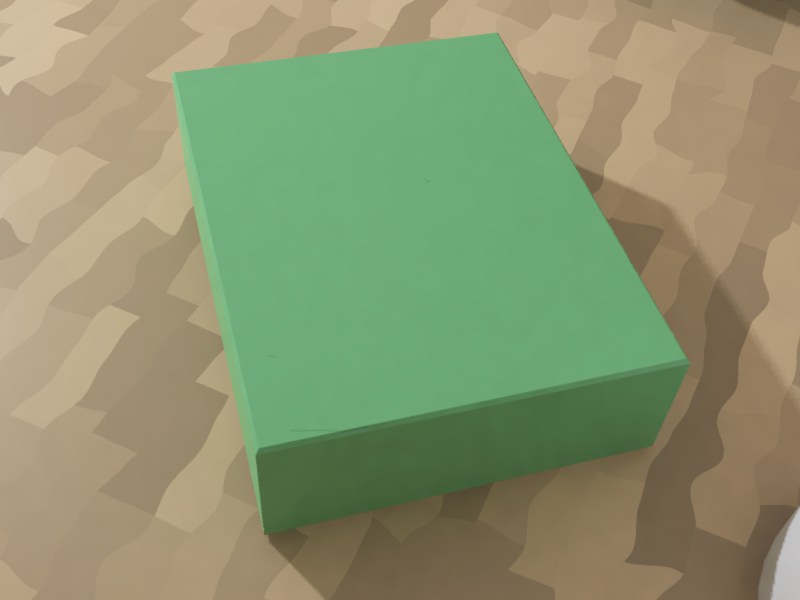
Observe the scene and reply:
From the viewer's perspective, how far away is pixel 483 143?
229 mm

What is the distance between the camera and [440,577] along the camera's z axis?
192 millimetres

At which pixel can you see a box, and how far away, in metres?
(412,279), 0.200 metres

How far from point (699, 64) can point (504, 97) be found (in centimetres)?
9.8

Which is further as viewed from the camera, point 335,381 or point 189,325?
point 189,325

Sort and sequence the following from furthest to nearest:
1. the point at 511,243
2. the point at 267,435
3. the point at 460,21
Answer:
the point at 460,21 → the point at 511,243 → the point at 267,435

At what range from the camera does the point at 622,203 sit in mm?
264

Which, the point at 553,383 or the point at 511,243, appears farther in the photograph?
the point at 511,243

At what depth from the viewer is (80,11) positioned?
308 millimetres

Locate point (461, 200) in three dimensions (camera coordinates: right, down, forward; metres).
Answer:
(0.013, -0.022, 0.216)

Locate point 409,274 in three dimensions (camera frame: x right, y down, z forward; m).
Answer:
(0.002, -0.005, 0.201)

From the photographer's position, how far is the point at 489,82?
0.244 meters

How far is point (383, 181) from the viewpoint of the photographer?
0.219 m

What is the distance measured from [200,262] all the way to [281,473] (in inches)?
3.14

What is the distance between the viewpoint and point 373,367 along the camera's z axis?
185mm

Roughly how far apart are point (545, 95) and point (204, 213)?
0.412 feet

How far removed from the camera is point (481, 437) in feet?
0.624

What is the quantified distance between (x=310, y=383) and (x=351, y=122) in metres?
0.075
